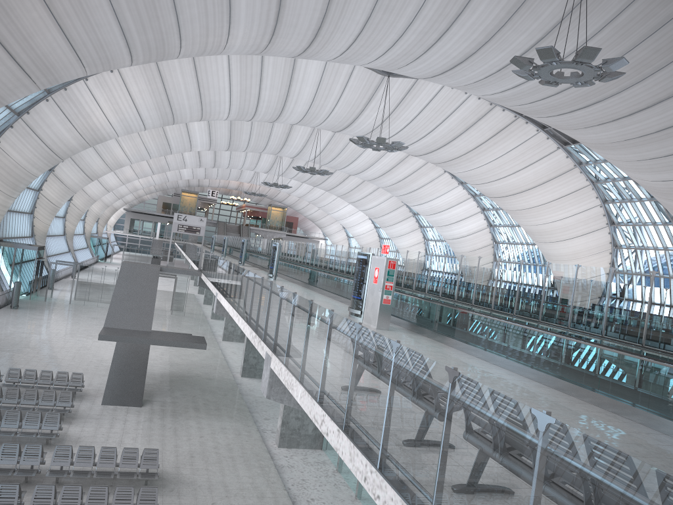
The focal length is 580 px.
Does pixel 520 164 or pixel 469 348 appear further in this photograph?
pixel 520 164

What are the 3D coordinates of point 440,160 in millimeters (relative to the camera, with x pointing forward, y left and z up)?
(50100, -8954, 7881)

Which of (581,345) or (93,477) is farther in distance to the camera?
(93,477)

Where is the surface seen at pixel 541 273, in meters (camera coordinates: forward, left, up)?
(13.08, -4.59, -0.48)

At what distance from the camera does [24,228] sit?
53.0 metres

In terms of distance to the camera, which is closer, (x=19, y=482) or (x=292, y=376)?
(x=292, y=376)

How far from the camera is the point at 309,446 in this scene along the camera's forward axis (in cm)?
2013

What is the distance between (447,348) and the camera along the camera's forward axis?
504 inches

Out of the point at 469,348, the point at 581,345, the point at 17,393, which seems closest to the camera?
the point at 581,345

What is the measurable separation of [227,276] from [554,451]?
1484 cm

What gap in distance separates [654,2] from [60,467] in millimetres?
27233

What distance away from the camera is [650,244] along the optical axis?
151ft

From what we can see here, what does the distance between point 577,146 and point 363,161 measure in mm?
25102

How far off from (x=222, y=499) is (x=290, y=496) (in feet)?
6.60

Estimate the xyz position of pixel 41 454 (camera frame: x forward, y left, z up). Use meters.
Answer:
(14.59, 7.40, -5.06)

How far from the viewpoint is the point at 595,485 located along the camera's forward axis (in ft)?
8.27

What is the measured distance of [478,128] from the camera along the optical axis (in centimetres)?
4404

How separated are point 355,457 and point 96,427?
16.3 m

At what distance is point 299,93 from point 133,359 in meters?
23.7

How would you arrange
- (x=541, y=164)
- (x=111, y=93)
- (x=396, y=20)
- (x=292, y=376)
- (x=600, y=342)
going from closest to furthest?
(x=292, y=376) → (x=600, y=342) → (x=396, y=20) → (x=111, y=93) → (x=541, y=164)

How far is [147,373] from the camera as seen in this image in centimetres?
2692

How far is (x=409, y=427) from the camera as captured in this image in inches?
169

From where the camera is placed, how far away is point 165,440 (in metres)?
18.7
